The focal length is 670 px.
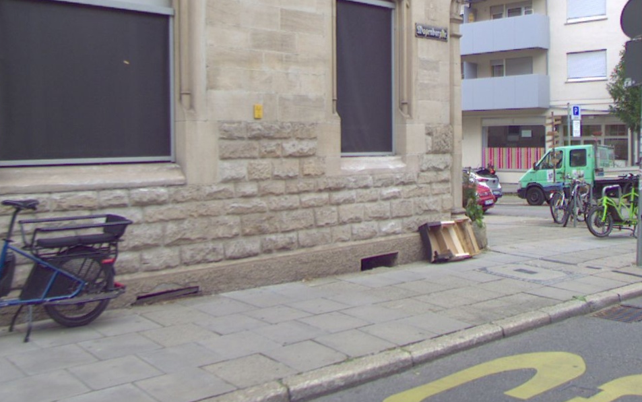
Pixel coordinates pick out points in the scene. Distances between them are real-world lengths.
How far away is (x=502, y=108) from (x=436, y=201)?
2862 cm

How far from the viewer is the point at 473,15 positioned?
36.2 metres

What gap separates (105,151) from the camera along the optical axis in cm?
624

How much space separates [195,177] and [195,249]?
701 millimetres

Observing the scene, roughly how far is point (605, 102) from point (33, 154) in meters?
31.7

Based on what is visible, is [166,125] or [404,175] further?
[404,175]

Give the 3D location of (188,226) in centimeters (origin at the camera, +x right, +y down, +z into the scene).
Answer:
(-133, 24, 665)

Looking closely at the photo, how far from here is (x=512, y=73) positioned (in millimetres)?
34110

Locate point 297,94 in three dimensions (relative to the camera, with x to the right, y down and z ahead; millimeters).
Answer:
(-269, -1162, 7530)

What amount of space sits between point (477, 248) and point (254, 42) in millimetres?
4454

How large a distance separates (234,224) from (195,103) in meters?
1.27

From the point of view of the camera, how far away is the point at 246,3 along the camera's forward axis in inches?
275

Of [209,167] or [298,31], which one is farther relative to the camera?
[298,31]

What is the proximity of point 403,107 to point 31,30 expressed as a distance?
4853 millimetres

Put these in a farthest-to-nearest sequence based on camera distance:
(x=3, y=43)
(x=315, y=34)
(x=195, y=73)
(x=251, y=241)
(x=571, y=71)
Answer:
(x=571, y=71) > (x=315, y=34) > (x=251, y=241) > (x=195, y=73) > (x=3, y=43)

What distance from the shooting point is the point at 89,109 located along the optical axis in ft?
19.9

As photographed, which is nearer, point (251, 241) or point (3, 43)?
point (3, 43)

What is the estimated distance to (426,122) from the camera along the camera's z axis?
9054 mm

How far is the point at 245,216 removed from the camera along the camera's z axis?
23.3 ft

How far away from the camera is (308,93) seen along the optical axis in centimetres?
762

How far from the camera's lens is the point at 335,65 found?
7935mm

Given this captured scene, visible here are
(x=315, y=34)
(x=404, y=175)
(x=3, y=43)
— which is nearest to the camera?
(x=3, y=43)

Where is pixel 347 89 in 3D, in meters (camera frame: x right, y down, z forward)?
(0.33, -1.34, 8.30)
